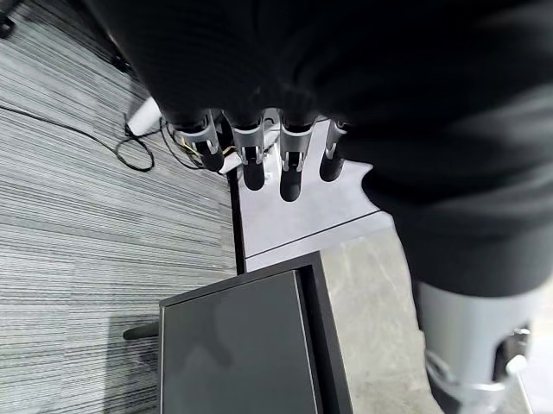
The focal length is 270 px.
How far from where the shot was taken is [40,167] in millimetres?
652

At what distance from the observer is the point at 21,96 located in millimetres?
660

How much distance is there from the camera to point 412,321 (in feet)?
0.97

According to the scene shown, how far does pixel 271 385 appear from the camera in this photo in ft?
1.23

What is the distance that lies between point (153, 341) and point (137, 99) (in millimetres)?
793

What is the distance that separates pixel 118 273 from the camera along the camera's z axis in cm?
72.6

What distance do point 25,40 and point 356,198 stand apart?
3.305ft

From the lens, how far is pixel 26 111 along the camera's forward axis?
2.167 ft

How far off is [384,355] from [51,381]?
667mm

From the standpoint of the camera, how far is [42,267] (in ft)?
1.97

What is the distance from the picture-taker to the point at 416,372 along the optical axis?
0.931 feet

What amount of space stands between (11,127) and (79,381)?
607 millimetres

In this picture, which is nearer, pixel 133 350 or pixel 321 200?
pixel 133 350

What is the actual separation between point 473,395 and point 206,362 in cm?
44.5

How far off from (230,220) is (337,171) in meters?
1.02

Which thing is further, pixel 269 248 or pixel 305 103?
pixel 269 248

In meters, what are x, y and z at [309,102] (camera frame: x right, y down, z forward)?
(0.007, -0.032, 0.072)

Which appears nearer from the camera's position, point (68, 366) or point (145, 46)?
point (145, 46)

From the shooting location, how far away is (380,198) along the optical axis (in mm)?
71

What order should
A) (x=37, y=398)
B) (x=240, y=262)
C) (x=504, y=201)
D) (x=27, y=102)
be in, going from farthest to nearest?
(x=240, y=262) → (x=27, y=102) → (x=37, y=398) → (x=504, y=201)

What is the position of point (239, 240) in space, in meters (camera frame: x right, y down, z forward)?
(-0.174, 0.072, 1.091)

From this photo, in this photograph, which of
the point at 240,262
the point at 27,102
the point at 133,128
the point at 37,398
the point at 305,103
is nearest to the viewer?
the point at 305,103

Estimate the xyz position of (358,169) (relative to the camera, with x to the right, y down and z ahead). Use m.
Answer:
(0.241, -0.170, 0.862)
